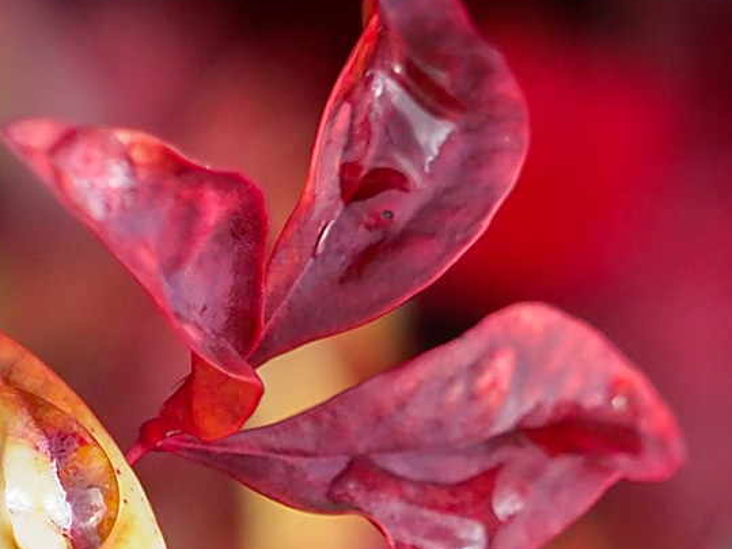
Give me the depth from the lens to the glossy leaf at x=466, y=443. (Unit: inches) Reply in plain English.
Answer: Maybe 6.0in.
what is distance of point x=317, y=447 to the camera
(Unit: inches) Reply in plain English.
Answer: Maybe 5.9in.
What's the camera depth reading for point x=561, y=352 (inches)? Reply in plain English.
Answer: 6.0in.
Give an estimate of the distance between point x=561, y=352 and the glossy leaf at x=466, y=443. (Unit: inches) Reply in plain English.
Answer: Roughly 0.4in.
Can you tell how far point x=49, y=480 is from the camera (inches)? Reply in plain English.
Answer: I'd say 5.4in.
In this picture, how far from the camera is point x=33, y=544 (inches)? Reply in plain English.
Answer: Around 5.3in.
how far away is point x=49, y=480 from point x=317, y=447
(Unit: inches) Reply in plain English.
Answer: Estimated: 0.9in.
